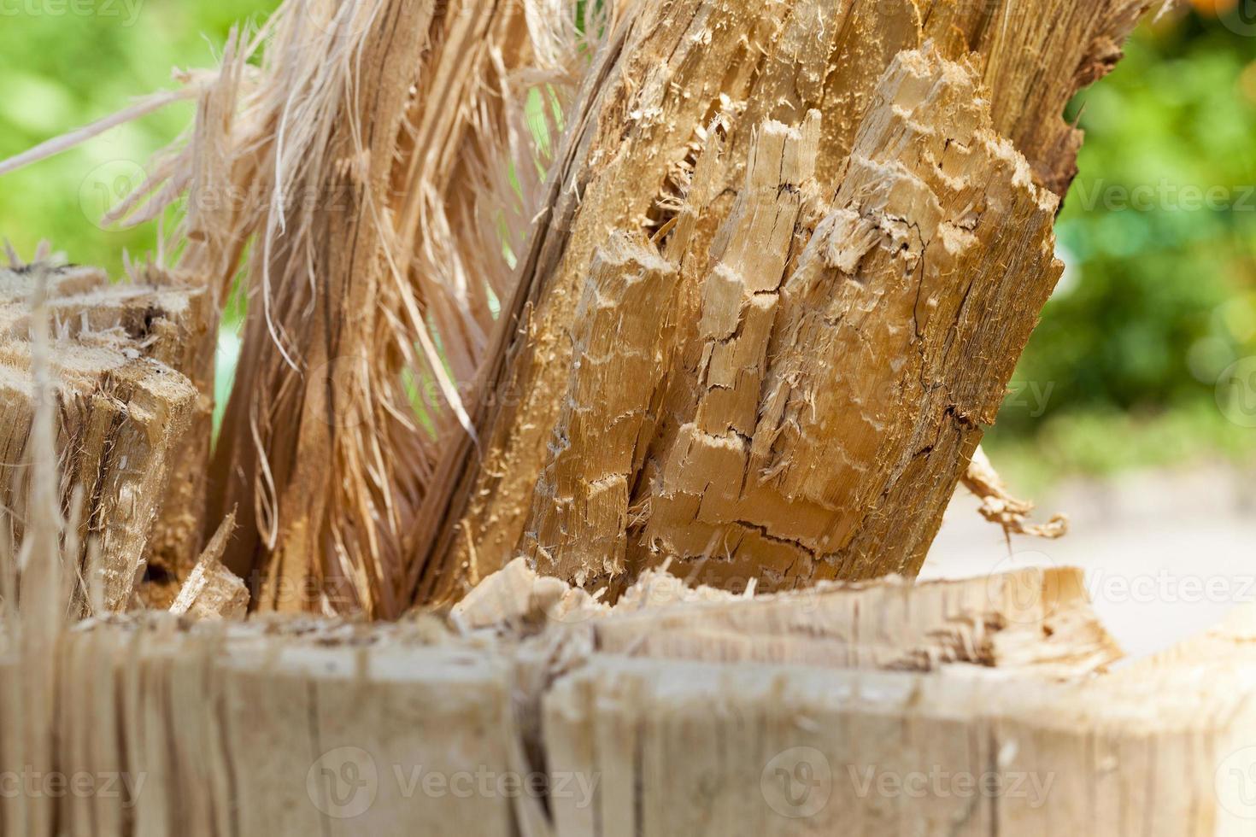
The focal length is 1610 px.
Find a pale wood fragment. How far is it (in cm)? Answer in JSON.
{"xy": [1006, 502], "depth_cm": 58.0}
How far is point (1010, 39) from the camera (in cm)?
54.1
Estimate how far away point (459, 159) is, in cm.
59.8
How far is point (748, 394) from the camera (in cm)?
46.9
